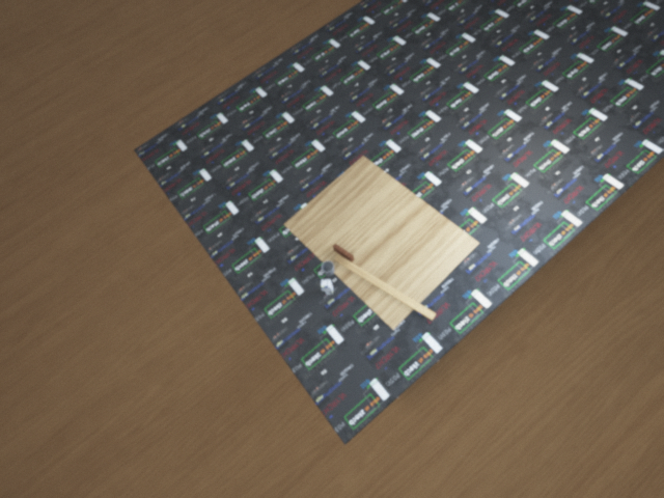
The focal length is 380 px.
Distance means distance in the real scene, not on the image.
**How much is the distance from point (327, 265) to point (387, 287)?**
Roughly 15.8 centimetres

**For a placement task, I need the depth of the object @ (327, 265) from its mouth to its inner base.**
Roughly 3.0 centimetres

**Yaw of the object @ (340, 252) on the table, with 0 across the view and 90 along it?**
Roughly 39°

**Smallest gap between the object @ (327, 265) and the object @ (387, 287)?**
Roughly 1.7 centimetres

